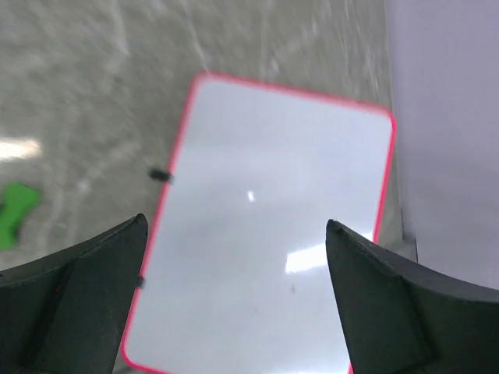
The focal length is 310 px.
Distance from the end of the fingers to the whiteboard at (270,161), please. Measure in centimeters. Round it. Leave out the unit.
31
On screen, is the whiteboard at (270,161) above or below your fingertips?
above
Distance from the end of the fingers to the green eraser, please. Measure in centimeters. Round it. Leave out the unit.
34
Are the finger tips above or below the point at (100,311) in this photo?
above
